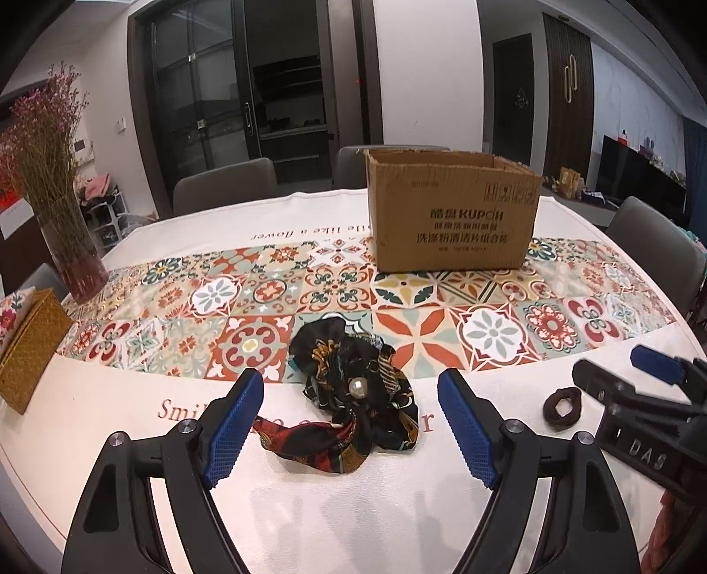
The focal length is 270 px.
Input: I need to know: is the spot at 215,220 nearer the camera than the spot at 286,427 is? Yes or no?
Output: no
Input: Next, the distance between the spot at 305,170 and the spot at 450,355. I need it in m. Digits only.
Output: 3.401
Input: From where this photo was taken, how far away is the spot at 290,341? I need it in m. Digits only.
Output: 0.290
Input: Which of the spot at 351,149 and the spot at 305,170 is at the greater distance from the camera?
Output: spot at 305,170
